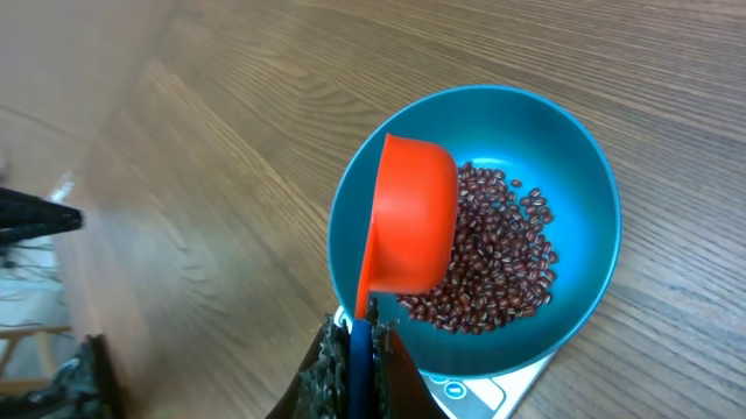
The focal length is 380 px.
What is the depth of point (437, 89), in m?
0.37
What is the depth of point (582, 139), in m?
0.19
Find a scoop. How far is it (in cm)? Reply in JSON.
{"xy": [410, 221], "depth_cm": 12.9}
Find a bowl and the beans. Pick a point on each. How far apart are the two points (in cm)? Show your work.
Bowl: pixel (584, 151), depth ≈ 19.3 cm
Beans: pixel (501, 256), depth ≈ 24.5 cm
Offset in the image plane ≈ 6.5 cm
Depth offset = 24.5 - 19.3 = 5.2 cm
Distance = sqrt(offset in the image plane^2 + depth offset^2) = sqrt(6.5^2 + 5.2^2) = 8.3 cm
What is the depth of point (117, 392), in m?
0.50
